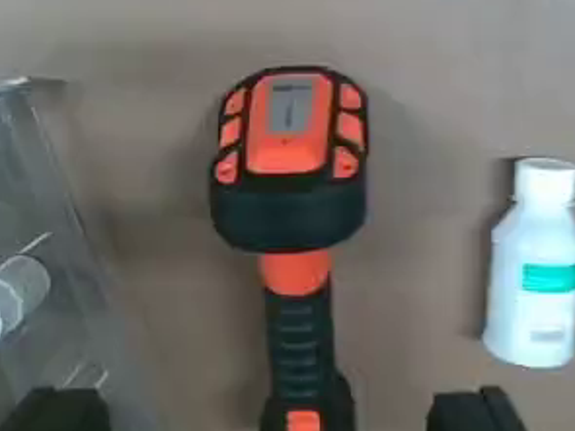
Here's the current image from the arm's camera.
The white bottle seen at 536,264 appears at a camera distance of 14in.
Along the camera's viewing axis, the spot at pixel 24,375 is 18in out.
The camera is separated from the barcode scanner seen at 287,260 by 13in.
The white bottle seen at 536,264 and the barcode scanner seen at 287,260 are 5in apart.
From the camera's viewpoint, the farther of the spot at pixel 295,201 and the spot at pixel 433,291 is the spot at pixel 433,291.
The distance separating the spot at pixel 24,375 and the spot at pixel 433,291 is roughly 10in.
The z-distance from the camera to the spot at pixel 381,151 is 16in.
